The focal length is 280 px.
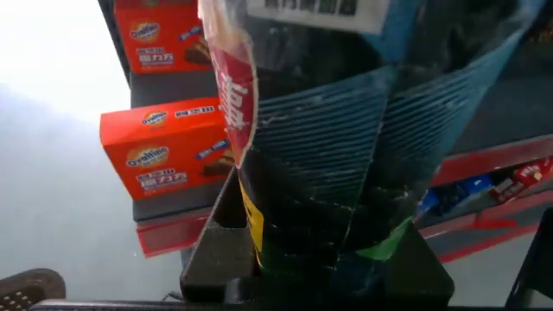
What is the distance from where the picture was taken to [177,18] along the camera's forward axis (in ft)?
1.42

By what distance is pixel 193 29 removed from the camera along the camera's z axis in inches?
17.68
